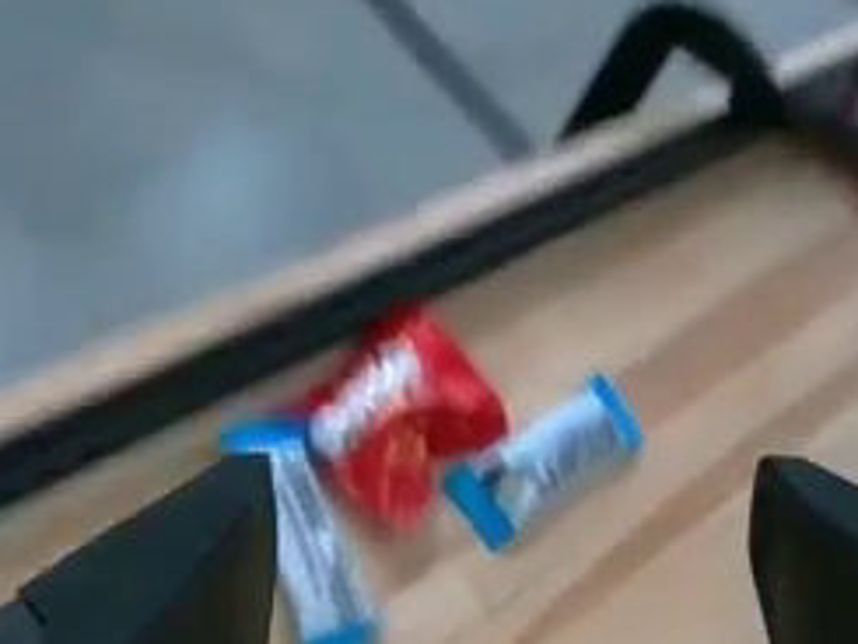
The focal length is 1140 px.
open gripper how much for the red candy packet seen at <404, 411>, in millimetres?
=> 72
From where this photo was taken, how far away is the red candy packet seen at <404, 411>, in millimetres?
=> 437
